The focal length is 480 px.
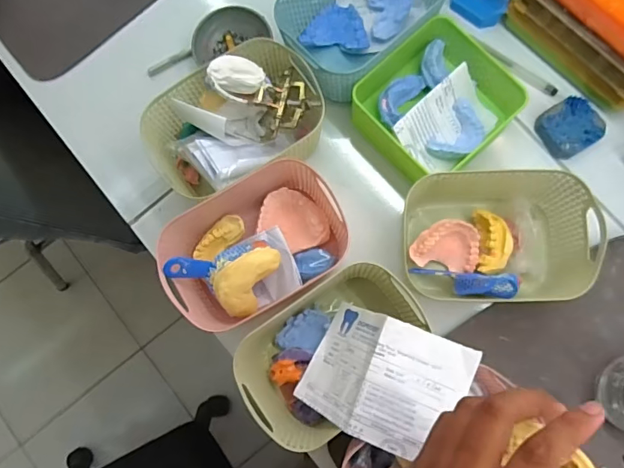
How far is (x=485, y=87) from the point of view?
1.670 ft

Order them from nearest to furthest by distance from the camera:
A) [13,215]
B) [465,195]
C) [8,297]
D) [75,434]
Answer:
1. [465,195]
2. [13,215]
3. [75,434]
4. [8,297]

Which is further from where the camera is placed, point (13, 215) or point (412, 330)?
point (13, 215)

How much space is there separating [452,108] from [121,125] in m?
0.371

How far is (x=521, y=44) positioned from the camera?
0.538m

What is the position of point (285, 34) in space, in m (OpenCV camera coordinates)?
(-0.028, -0.203, 0.491)

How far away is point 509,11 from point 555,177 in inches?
8.05

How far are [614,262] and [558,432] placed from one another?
1.012ft

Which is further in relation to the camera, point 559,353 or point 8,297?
point 8,297

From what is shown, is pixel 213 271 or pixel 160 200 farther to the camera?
pixel 160 200

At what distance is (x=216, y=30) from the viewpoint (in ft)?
1.776

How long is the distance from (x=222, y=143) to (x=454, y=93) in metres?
0.245

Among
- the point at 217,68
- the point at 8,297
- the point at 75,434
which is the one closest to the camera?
the point at 217,68

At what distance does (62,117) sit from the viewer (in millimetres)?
559

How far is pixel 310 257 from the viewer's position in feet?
1.635

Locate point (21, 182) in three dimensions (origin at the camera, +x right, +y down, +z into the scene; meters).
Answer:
(-0.475, -0.085, 0.780)

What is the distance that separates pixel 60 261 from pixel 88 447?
50.0 cm

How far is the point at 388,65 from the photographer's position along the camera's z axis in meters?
0.509

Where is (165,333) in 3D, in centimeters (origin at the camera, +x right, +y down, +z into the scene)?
(-39.7, 27.0, 128.0)

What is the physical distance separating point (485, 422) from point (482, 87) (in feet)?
1.202

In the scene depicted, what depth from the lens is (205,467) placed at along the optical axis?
0.837 metres

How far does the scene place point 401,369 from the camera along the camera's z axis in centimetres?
40.7

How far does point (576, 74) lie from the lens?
0.519 metres
